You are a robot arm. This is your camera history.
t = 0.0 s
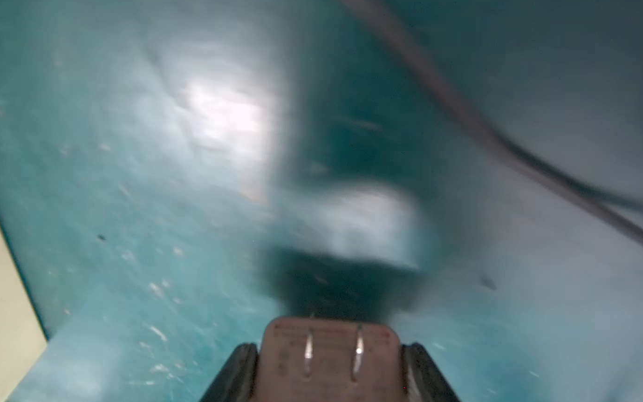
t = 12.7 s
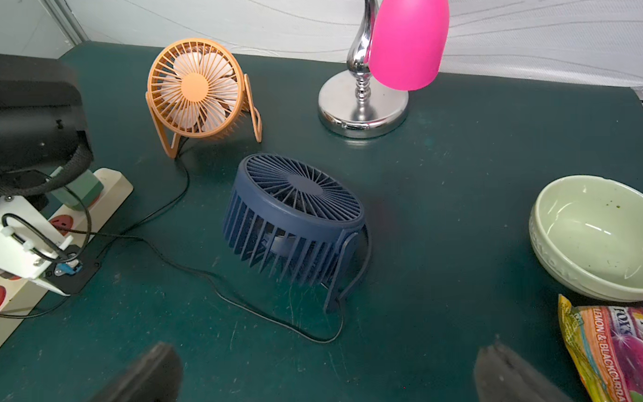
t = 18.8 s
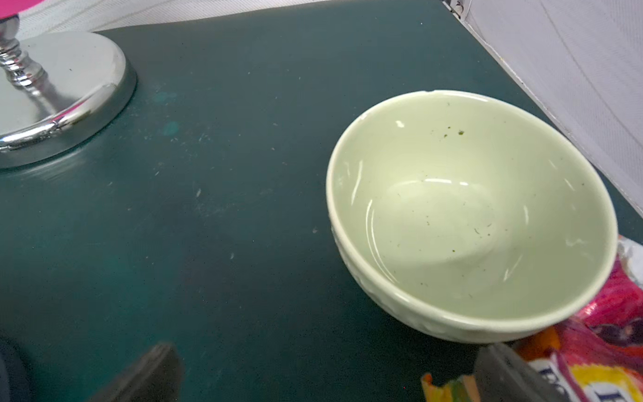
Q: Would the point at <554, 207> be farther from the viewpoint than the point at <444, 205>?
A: No.
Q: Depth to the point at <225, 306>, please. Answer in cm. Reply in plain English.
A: Approximately 17.6 cm.
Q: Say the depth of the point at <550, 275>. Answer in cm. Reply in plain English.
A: About 13.0 cm.
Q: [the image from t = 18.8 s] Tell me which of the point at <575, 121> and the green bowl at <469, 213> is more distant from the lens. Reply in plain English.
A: I think the point at <575, 121>.
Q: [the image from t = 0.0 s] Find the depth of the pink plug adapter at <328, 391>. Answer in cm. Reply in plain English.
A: The camera is 7.8 cm from the pink plug adapter at <328, 391>.
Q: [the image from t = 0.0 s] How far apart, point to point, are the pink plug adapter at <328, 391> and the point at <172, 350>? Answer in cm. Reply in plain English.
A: Estimated: 9.6 cm.
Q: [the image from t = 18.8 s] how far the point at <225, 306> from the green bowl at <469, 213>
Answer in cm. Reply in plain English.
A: Looks like 14.7 cm.
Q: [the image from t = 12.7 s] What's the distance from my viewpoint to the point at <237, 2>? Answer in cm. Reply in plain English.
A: The depth is 58.4 cm.
